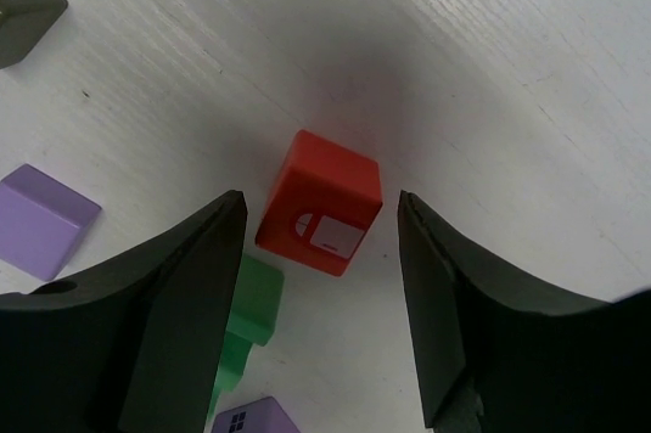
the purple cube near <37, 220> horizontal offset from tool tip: left by 96 millimeters
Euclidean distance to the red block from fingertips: 14 millimeters
